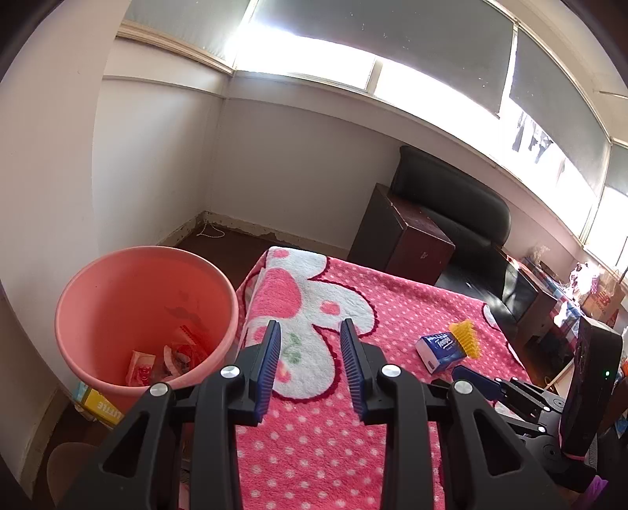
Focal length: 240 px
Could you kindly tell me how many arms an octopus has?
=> An octopus has eight arms.
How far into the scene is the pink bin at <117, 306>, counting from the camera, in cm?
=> 26.8
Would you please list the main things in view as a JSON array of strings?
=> ["pink bucket-like bin", "red and white wrappers", "pink patterned cloth", "small blue and white box", "yellow bristly or spongy item", "black seat", "dark brown box-shaped furniture", "windows with grey blinds", "black gripper fingers", "second black robotic gripper"]
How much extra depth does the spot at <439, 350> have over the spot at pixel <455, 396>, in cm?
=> 23.2
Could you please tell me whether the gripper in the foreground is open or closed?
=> It is open.
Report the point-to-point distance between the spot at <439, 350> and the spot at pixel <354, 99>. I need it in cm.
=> 120.7
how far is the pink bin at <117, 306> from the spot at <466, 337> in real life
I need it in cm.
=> 52.3
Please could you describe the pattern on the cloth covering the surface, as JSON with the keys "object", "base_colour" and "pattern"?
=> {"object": "cloth", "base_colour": "pink", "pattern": "white polka dots with a large white flower-like shape"}
